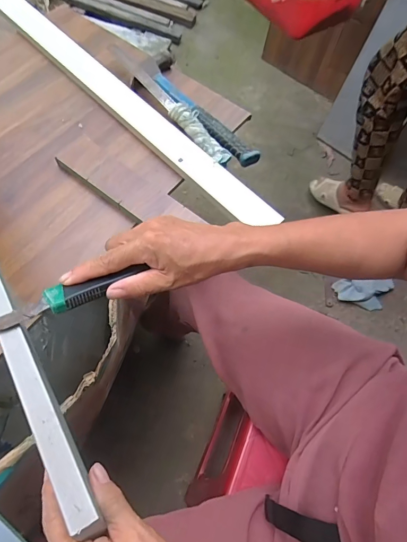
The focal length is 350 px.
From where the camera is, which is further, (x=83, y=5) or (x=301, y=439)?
(x=83, y=5)

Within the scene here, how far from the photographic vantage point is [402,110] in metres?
0.94

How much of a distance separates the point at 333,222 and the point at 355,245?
0.106 ft

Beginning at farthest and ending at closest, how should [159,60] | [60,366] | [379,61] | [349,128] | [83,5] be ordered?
[83,5] → [349,128] → [379,61] → [60,366] → [159,60]

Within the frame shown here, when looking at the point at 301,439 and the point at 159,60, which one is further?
the point at 159,60

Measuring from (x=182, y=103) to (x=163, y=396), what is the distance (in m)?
0.67

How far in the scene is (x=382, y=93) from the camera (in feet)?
3.11

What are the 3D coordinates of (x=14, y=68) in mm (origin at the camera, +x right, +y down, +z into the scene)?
(-349, -370, 685)

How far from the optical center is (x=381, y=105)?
3.161ft

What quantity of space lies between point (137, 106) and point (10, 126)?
213 mm

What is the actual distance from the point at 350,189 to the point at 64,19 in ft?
3.01

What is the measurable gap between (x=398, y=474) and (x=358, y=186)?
1073 mm

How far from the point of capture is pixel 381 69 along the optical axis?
94.9cm

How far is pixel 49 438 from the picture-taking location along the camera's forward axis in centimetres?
22.0

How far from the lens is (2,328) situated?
268 mm

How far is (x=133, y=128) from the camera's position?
594 millimetres

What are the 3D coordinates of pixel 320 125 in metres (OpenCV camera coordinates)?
(0.503, -0.612, 1.565)

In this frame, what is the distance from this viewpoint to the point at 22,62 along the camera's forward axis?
68.9cm

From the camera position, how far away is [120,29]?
1.72 meters

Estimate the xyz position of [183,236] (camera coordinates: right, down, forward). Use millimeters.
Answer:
(-17, -28, 308)

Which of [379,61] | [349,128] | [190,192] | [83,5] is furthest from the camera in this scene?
[83,5]

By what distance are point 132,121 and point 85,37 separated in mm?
222
